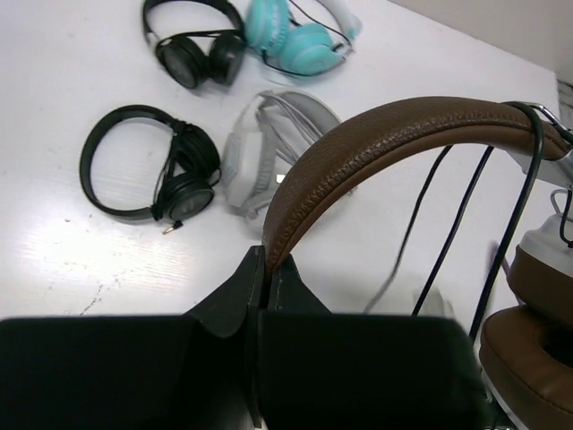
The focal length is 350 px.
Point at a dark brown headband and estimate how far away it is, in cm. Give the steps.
Pixel: (394, 134)
Edge pixels: (267, 213), (509, 106)
Apparent size = √((509 − 267)² + (213 − 106)²) = 265 px
Physical size ≈ 8.8 cm
Depth = focal length × physical size / apparent size = 350 × 8.8 / 265 = 11.6 cm
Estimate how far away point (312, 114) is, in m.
0.529
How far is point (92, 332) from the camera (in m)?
0.033
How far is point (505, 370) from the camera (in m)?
0.160
